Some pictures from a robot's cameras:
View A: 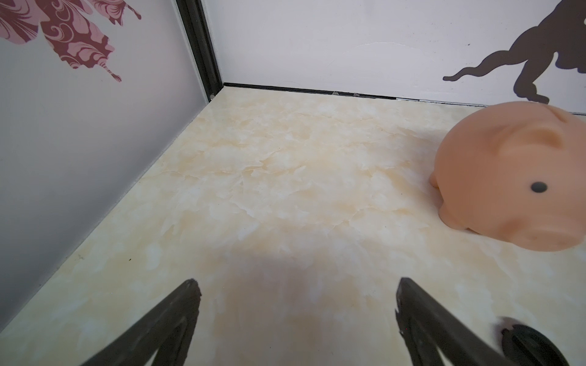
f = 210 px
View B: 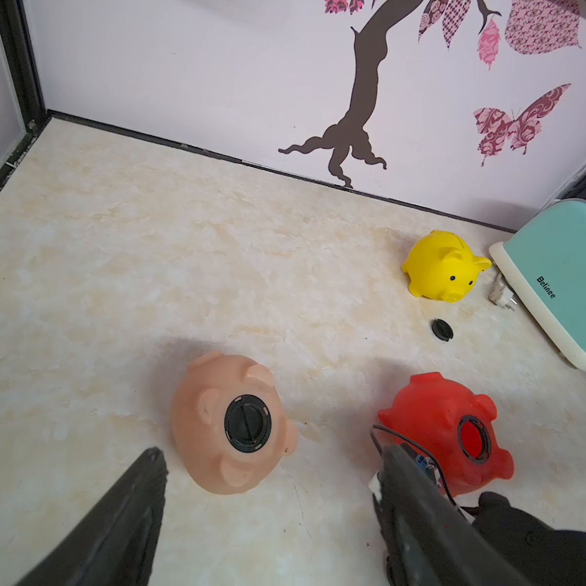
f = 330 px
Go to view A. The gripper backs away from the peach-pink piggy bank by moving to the left.
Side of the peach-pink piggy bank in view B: left.
